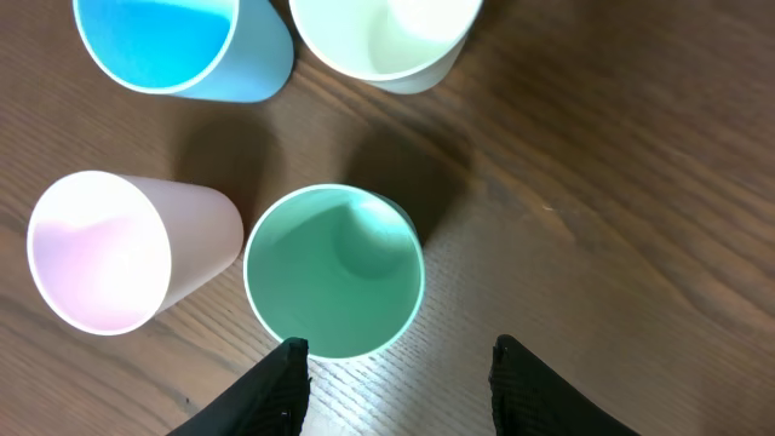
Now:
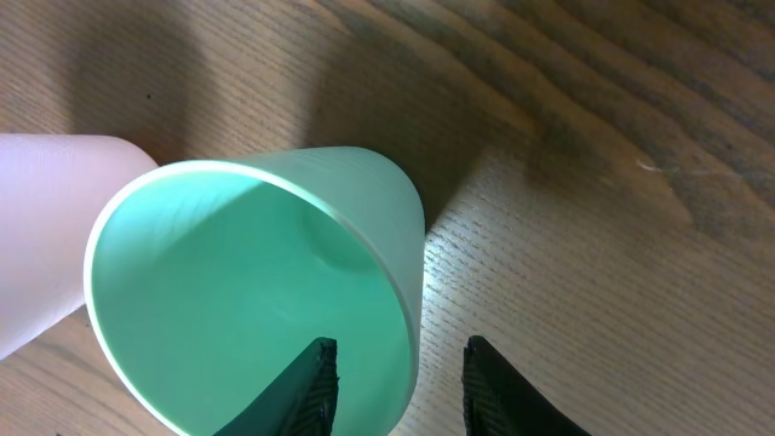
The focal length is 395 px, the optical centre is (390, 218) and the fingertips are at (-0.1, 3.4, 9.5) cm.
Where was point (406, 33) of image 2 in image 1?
[407, 131]
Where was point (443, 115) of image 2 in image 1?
[429, 178]
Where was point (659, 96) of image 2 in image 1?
[549, 169]
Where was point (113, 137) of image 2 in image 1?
[212, 188]
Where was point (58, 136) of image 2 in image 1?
[178, 183]
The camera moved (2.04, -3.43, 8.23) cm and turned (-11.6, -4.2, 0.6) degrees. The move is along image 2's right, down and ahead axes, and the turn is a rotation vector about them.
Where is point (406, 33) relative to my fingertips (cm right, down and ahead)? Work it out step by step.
Same point in image 1: (407, 131)
Lens distortion: small
With the camera's turn undone = (407, 131) rotated by (11.6, 4.2, -0.6) degrees = (437, 41)
Disparity in x = 437 - 406 = 31 px
Pixels from centre = 437 - 390 = 47 px
Depth = (focal length * move right - pixels from centre * move ahead) / disparity = (395 * 2.04 - 47 * 8.23) / 31 = (805.8 - 386.81) / 31 = 418.99 / 31 = 13.5 cm
Right of the camera = (x - centre x) * depth / focal length = (406 - 390) * 13.5 / 395 = 0.5 cm
Down from the camera = (y - centre y) * depth / focal length = (33 - 218) * 13.5 / 395 = -6.3 cm
Offset = (right, down, depth) - fingertips = (0.5, -6.3, 13.5) - (-0.1, 3.4, 9.5) = (0.6, -9.7, 4.0) cm
Would the fingertips close on that exact spot? no
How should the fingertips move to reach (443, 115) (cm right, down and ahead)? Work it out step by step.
Same point in image 1: (429, 178)
Lens distortion: small
With the camera's turn undone = (429, 178) rotated by (11.6, 4.2, -0.6) degrees = (460, 93)
Disparity in y = 93 - 115 = -22 px
Pixels from centre = 93 - 218 = -125 px
Depth = (focal length * move down - pixels from centre * move ahead) / disparity = (395 * (-3.43) - (-125) * 8.23) / (-22) = (-1354.85 - (-1028.75)) / (-22) = -326.1 / (-22) = 14.8 cm
Right of the camera = (x - centre x) * depth / focal length = (443 - 390) * 14.8 / 395 = 2.0 cm
Down from the camera = (y - centre y) * depth / focal length = (115 - 218) * 14.8 / 395 = -3.9 cm
Offset = (right, down, depth) - fingertips = (2.0, -3.9, 14.8) - (-0.1, 3.4, 9.5) = (2.1, -7.3, 5.3) cm
Would the fingertips close on that exact spot? no
